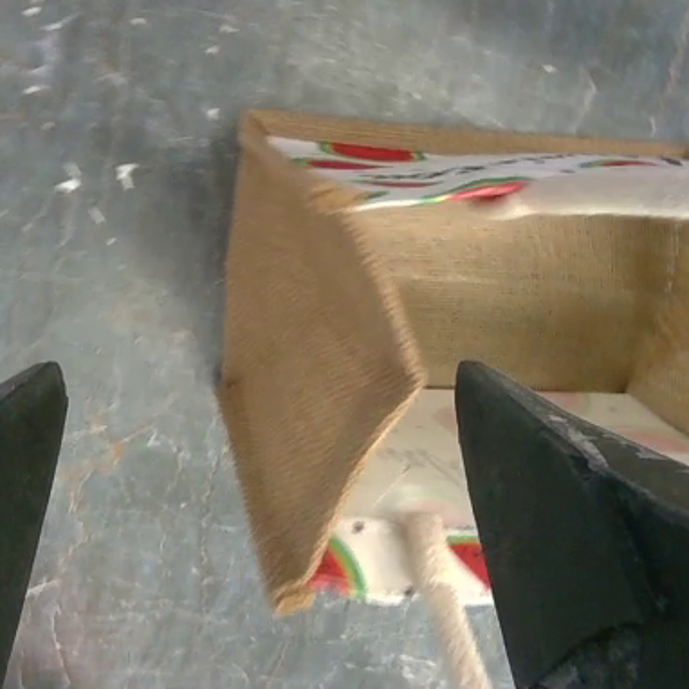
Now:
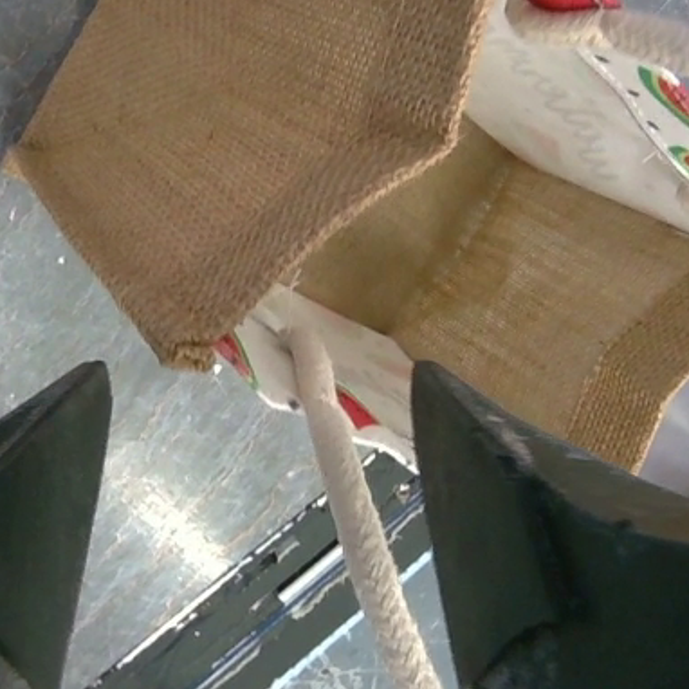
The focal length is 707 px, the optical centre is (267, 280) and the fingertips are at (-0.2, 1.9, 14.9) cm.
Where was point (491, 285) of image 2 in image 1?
out of view
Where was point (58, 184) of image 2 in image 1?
[242, 424]
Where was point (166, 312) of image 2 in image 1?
[276, 564]
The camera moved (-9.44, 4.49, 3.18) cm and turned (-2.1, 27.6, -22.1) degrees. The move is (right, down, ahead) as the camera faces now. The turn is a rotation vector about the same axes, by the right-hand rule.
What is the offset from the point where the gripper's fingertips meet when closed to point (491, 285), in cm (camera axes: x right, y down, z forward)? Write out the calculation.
In image 1: out of view, so can't triangulate
Estimated depth ≈ 32.9 cm
Right of the camera = (x - centre x) * depth / focal length = (491 - 267) * 32.9 / 707 = 10.4 cm
Down from the camera = (y - centre y) * depth / focal length = (285 - 280) * 32.9 / 707 = 0.2 cm
From the fingertips = (right, down, depth) - fingertips = (10.4, 0.2, 32.9) - (-0.2, 1.9, 14.9) = (10.6, -1.7, 18.0) cm
If I closed now, would that point be between the fingertips? no
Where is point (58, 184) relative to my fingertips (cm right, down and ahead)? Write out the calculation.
In image 1: (242, 424)
Lens distortion: small
Corrected for the turn = (242, 424) rotated by (2.1, -27.6, 22.1) degrees = (-185, 323)
Disparity in x = -185 - 58 = -243 px
Pixels from centre = -185 - 267 = -452 px
Depth = (focal length * move right - pixels from centre * move ahead) / disparity = (707 * (-9.44) - (-452) * 3.18) / (-243) = (-6674.08 - (-1437.36)) / (-243) = -5236.72 / (-243) = 21.6 cm
Right of the camera = (x - centre x) * depth / focal length = (58 - 267) * 21.6 / 707 = -6.4 cm
Down from the camera = (y - centre y) * depth / focal length = (184 - 280) * 21.6 / 707 = -2.9 cm
From the fingertips = (right, down, depth) - fingertips = (-6.4, -2.9, 21.6) - (-0.2, 1.9, 14.9) = (-6.2, -4.8, 6.7) cm
If I closed now, would that point be between the fingertips? no
